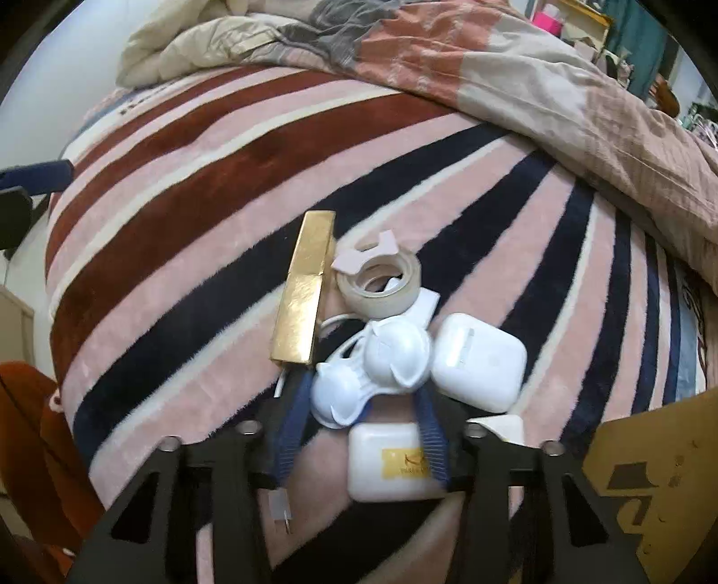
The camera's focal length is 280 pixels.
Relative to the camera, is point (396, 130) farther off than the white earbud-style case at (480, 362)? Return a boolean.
true

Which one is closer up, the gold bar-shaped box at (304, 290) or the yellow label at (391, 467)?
the yellow label

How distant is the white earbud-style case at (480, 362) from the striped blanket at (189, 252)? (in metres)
0.174 m

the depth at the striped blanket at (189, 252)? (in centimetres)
14.5 cm

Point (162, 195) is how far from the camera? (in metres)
0.165 m

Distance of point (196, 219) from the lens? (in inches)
6.2 in

